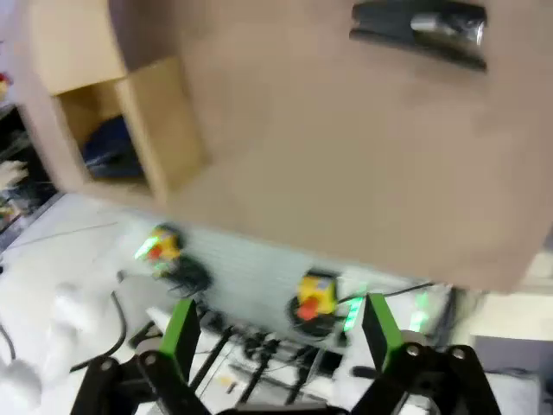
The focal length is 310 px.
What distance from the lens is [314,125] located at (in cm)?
34.0

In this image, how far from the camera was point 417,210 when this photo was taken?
34.2cm

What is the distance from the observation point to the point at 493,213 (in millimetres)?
293

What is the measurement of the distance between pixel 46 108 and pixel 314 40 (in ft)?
2.320

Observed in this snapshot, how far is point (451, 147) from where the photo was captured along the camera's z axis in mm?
277

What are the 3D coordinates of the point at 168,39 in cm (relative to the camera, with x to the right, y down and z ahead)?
(-14.0, -22.5, 34.6)

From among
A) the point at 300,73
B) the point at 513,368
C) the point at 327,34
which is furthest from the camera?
the point at 513,368

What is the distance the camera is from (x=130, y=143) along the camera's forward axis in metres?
0.369

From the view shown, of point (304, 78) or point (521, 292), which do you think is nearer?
point (304, 78)

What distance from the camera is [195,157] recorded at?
44.3cm

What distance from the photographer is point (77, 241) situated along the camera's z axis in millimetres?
1736

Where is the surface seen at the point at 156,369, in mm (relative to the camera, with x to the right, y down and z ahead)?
(-39, 51, 89)

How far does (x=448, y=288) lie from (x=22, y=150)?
2.231 meters

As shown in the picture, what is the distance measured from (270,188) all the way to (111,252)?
73.5 centimetres

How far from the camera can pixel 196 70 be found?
0.360 m

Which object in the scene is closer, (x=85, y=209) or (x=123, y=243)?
(x=123, y=243)

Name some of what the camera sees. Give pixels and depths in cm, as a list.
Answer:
- bar (422,28): 20.4 cm

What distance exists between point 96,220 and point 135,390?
2.134 metres
